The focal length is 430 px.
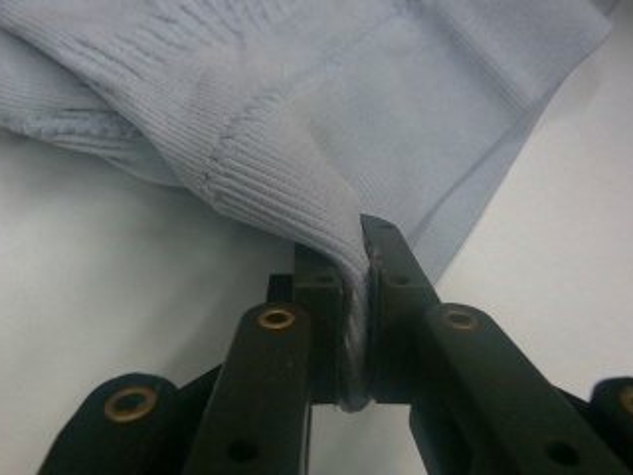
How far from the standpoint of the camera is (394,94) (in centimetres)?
13.6

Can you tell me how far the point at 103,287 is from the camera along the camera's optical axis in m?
0.122

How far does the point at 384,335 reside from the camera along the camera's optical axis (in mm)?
76

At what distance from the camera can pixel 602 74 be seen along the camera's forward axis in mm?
173

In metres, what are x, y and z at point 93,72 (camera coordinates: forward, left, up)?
(0.091, 0.048, 0.036)

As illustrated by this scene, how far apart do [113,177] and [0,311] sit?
0.050 metres

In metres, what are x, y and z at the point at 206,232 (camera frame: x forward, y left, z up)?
(0.132, 0.034, 0.001)

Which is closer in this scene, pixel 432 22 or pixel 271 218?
pixel 271 218

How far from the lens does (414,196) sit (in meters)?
0.125

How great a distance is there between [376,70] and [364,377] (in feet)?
0.320

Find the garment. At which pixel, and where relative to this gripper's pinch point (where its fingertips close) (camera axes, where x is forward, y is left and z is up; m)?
(329, 109), offset (0.010, 0.002, 0.044)

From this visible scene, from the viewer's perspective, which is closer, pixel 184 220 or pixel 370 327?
pixel 370 327

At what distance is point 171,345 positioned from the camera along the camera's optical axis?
11.8 centimetres

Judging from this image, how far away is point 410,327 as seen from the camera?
7.5 centimetres

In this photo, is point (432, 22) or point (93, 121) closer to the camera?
point (93, 121)

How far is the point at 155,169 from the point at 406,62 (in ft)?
0.290

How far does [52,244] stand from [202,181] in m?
0.066

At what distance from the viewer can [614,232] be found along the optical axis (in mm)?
145
